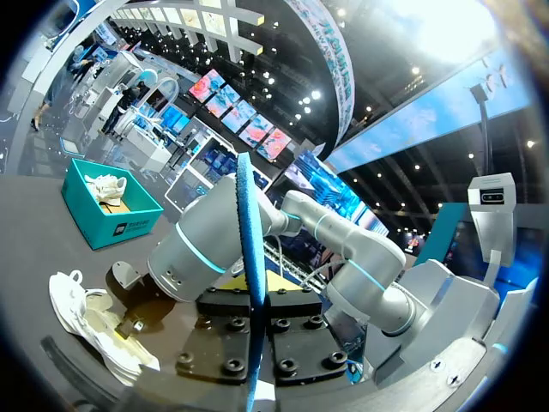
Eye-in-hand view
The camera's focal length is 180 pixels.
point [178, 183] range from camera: 514.4 cm
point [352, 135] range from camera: 480.4 cm
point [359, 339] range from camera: 145.2 cm
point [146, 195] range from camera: 69.2 cm
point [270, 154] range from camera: 665.3 cm
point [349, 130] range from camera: 483.0 cm
